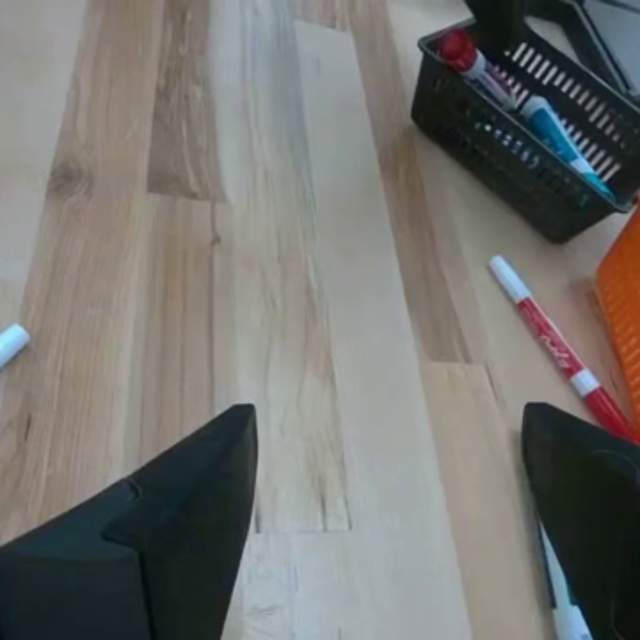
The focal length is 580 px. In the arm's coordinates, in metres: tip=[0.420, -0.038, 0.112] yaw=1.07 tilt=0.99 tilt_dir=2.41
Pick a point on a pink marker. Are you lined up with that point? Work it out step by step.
Pink marker: pixel (461, 54)
Spot straight below the gripper: (246, 557)
Offset right in the image ≈ 0.090 m
Offset up in the image ≈ 0.276 m
Image right, in the arm's axes = (cos(yaw), sin(yaw)) = (cos(1.07), sin(1.07)) = (0.480, 0.877)
Image up, in the arm's axes = (-sin(yaw), cos(yaw)) = (-0.877, 0.480)
Move = offset right * image right + offset up * image up = 0.090 * (0.480, 0.877) + 0.276 * (-0.877, 0.480) = (-0.199, 0.211) m
Target = tip + move = (0.420, -0.038) + (-0.199, 0.211) = (0.221, 0.173) m
Distance to move = sqrt((-0.199)^2 + 0.211^2) = 0.290 m
Lined up (within 0.02 m)? 0.290 >= 0.02, so no
